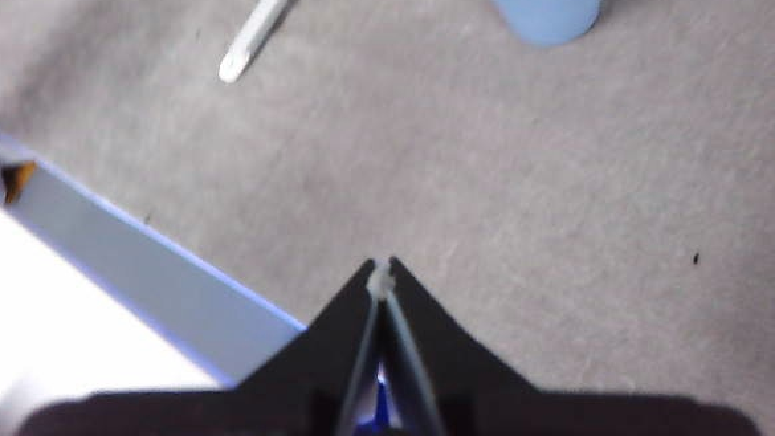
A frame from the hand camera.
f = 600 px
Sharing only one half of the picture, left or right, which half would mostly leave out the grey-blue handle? right
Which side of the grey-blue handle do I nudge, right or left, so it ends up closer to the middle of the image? left
